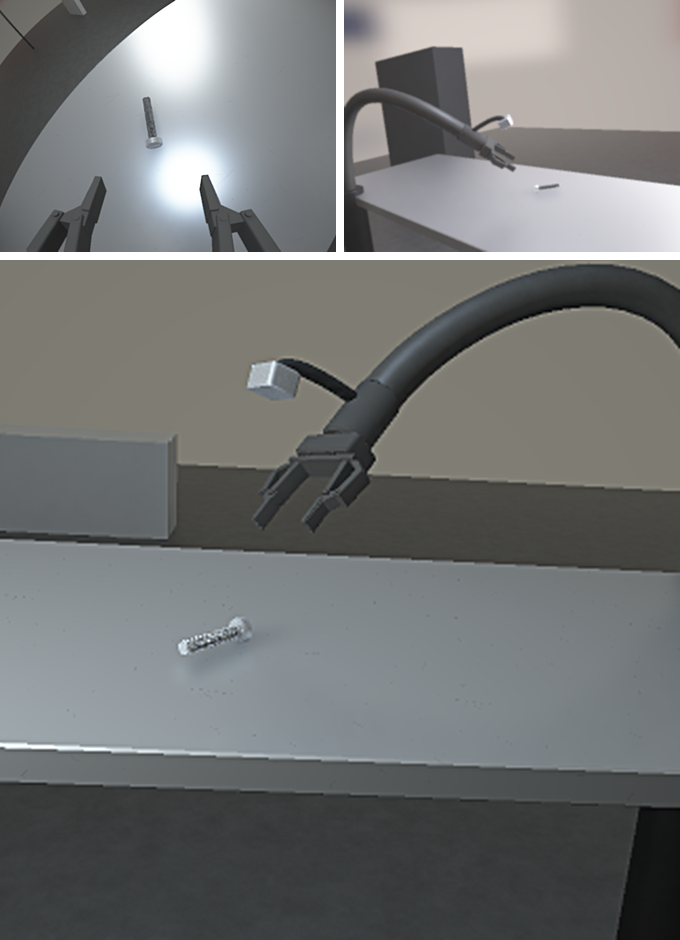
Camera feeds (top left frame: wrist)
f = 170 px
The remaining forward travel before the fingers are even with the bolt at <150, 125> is 0.12 m.
